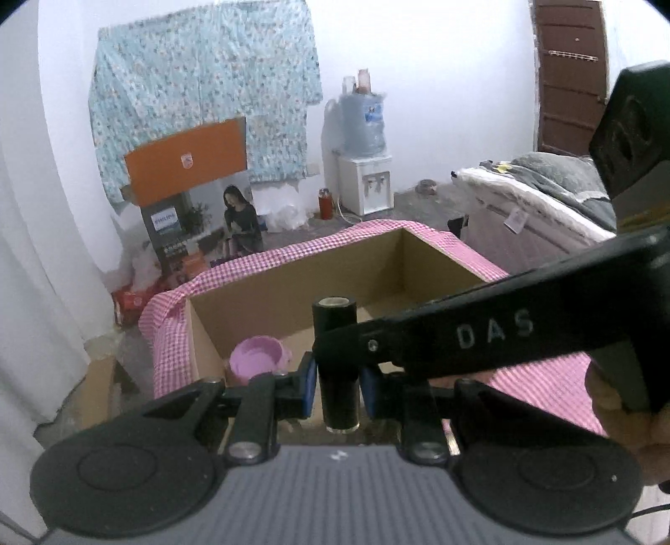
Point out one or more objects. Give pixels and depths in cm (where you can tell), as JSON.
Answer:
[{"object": "single pink bowl", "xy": [259, 361], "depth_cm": 38.8}, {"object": "dark bar", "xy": [482, 336]}, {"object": "upright black tube", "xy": [341, 404], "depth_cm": 13.6}]

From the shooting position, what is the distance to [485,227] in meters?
0.814

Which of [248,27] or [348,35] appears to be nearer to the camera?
[248,27]

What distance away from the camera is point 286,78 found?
60.93 inches

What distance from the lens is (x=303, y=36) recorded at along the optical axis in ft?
4.700

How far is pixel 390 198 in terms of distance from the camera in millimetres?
1967

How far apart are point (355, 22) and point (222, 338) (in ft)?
6.689

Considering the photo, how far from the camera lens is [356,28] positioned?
1484mm

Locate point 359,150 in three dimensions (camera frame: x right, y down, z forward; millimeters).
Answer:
(126, -799, 1767)

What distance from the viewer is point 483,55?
5.908 feet

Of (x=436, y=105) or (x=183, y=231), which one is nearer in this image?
(x=183, y=231)

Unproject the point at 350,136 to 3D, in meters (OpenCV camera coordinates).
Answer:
(0.073, -0.885, 1.748)

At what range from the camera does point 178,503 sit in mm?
39

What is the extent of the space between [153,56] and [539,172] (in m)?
1.981

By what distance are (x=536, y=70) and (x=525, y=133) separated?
69.7 centimetres

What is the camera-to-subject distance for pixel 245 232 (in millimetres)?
1240

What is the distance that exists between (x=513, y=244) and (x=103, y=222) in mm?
1866

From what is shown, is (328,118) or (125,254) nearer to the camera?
(125,254)
